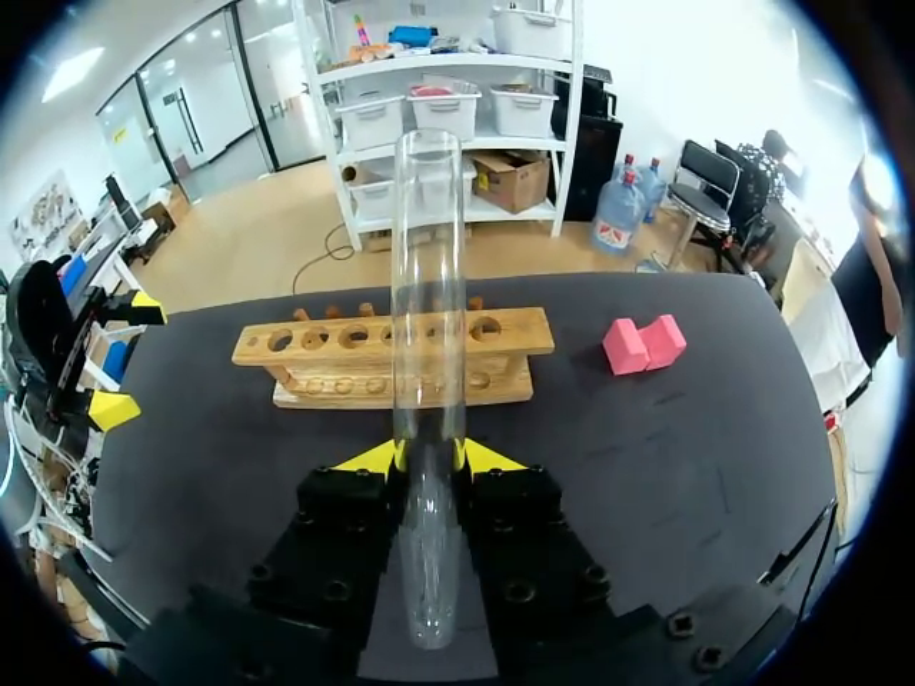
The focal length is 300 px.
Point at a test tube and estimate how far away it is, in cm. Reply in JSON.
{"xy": [426, 270], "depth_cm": 9.5}
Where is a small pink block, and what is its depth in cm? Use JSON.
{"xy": [626, 353], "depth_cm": 23.9}
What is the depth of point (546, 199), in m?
1.569
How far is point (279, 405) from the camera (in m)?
0.259
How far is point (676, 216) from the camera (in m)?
1.776
